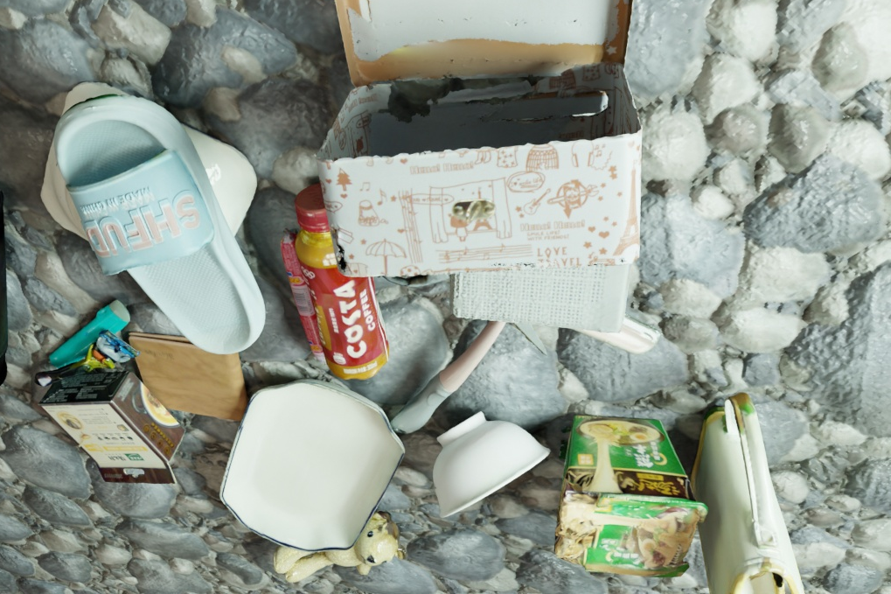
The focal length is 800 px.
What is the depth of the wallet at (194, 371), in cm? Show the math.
Opposite edges: (135, 363), (245, 384)
Real size ≈ 11.1 cm
Apparent size = √((245 - 135)² + (384 - 363)²) = 112 px
Depth = focal length · real size / apparent size = 800 · 11.1 / 112 = 79.3 cm
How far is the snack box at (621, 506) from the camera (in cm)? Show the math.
Opposite edges: (631, 418), (631, 575)
Real size ≈ 14.0 cm
Apparent size = 575 - 418 = 157 px
Depth = focal length · real size / apparent size = 800 · 14.0 / 157 = 71.3 cm
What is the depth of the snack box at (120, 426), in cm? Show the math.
Opposite edges: (75, 372), (172, 483)
Real size ≈ 15.4 cm
Apparent size = √((172 - 75)² + (483 - 372)²) = 147 px
Depth = focal length · real size / apparent size = 800 · 15.4 / 147 = 83.8 cm
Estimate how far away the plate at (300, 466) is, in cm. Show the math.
Opposite edges: (347, 388), (276, 544)
Real size ≈ 17.8 cm
Apparent size = √((347 - 276)² + (544 - 388)²) = 171 px
Depth = focal length · real size / apparent size = 800 · 17.8 / 171 = 83.3 cm
